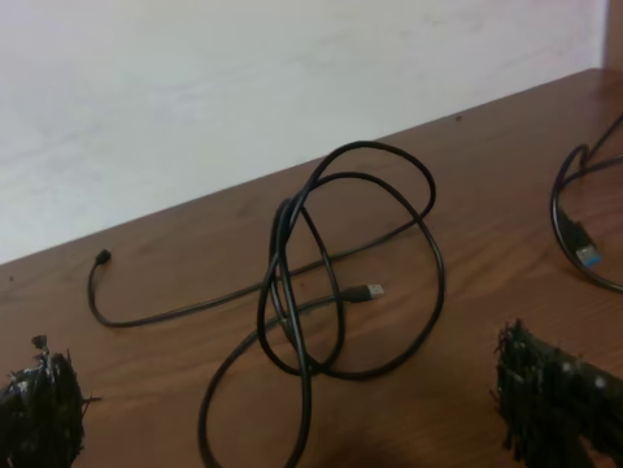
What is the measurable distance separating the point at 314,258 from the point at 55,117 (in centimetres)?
38.6

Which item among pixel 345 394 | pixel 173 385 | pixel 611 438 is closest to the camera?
pixel 611 438

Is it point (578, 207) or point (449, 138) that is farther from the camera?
point (449, 138)

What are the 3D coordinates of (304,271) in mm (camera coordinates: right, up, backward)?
(-8, -35, -400)

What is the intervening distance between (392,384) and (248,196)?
0.347 meters

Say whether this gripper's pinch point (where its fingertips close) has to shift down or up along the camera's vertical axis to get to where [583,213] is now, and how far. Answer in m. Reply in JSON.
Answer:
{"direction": "up", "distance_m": 0.052}

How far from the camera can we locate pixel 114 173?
1.850 feet

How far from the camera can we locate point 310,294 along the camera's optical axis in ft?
1.218

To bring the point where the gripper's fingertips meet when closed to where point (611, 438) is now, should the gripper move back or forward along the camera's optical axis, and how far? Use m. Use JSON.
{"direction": "back", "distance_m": 0.029}

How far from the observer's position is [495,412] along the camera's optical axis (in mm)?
91

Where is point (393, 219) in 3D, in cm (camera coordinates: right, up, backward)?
(8.3, 1.5, -43.8)

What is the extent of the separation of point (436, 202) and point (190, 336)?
0.277 meters

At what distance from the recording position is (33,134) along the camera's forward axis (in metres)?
0.514

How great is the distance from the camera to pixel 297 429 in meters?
0.267

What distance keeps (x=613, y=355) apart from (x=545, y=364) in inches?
9.21

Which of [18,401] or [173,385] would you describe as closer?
[18,401]

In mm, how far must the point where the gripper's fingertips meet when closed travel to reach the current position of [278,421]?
201

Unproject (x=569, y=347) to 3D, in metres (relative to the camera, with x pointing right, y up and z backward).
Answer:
(0.159, -0.071, -0.275)

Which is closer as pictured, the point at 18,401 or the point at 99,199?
the point at 18,401

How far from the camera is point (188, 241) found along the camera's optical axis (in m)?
0.504

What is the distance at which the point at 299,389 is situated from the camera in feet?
0.960

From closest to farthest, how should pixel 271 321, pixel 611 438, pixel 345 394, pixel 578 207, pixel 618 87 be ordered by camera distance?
pixel 611 438 < pixel 345 394 < pixel 271 321 < pixel 578 207 < pixel 618 87

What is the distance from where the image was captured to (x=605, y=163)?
43.2cm

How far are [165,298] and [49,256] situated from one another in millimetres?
267

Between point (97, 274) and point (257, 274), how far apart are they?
0.218 m

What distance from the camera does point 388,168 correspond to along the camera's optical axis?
1.752 feet

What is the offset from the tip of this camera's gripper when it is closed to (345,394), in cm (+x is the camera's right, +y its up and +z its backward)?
(3.1, -7.2, -18.7)
